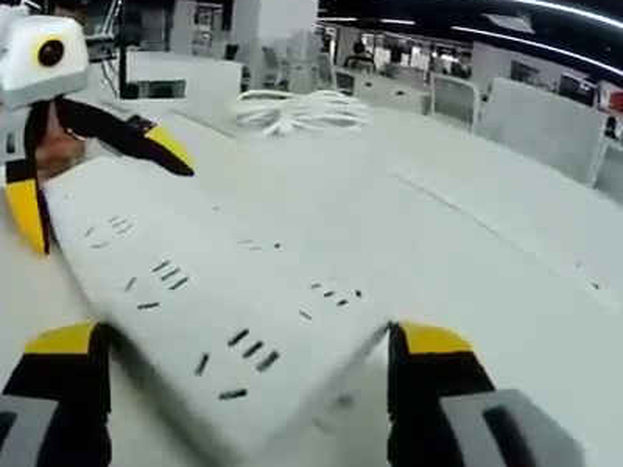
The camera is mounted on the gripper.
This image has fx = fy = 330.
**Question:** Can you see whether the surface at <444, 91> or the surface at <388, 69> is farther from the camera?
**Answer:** The surface at <388, 69>

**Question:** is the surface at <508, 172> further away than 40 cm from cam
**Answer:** Yep

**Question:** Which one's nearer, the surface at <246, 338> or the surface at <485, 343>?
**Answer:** The surface at <246, 338>

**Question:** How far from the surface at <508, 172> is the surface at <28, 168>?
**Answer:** 62.8 cm

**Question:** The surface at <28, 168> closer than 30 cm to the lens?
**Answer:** Yep

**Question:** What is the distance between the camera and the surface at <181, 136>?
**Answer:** 36.6 cm

